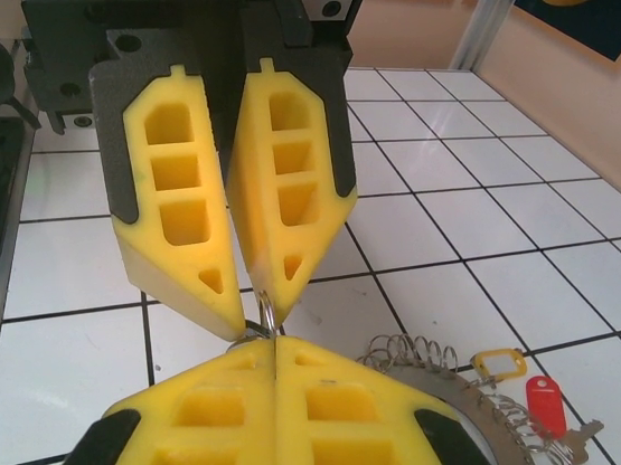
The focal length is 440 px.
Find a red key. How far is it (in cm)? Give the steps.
Pixel: (546, 406)
Edges: (539, 375), (551, 431)
Span in pixels = √((551 − 539)² + (431 − 375)²) = 57 px
True span ≈ 4.1 cm
Distance from the camera = focal length × true span / span in pixels = 440 × 4.1 / 57 = 31.6 cm
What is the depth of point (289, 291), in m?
0.10
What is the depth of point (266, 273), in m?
0.11
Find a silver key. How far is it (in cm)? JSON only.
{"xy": [573, 439], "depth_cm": 31.0}
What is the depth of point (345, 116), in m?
0.12
